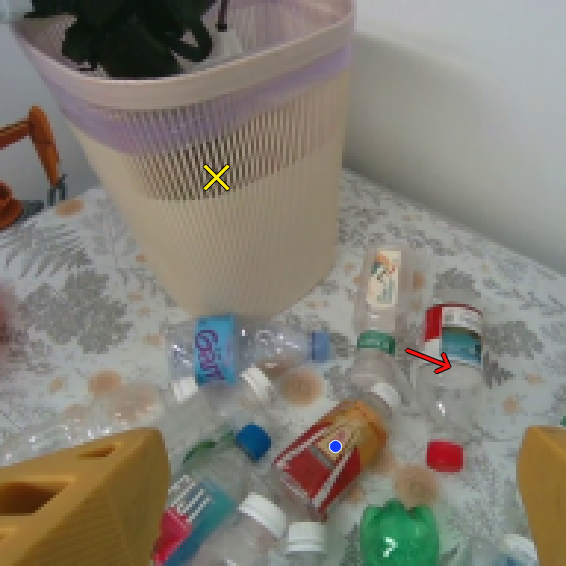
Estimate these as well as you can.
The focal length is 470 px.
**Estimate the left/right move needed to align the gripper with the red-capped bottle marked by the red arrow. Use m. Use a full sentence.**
The off-center distance of the red-capped bottle marked by the red arrow from the gripper centerline is 0.099 meters right.

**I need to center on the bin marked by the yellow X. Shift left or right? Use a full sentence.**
Horizontally, the bin marked by the yellow X is offset from the gripper to the left.

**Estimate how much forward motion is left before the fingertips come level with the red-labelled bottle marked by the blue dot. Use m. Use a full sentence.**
Looking down the gripper's axis, the fingertips are behind the red-labelled bottle marked by the blue dot by 0.213 meters.

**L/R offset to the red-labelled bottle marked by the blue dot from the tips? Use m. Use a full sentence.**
To line the gripper up with the red-labelled bottle marked by the blue dot, it needs to move 0.005 meters left.

